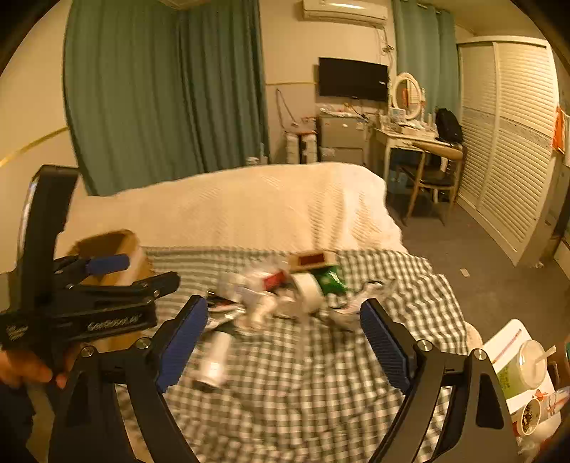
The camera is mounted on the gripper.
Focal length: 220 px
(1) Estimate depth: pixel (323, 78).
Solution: 1.69 m.
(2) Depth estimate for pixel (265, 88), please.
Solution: 1.83 m.
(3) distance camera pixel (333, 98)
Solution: 1.82 m.
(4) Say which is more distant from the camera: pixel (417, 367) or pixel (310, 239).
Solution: Pixel (310, 239).
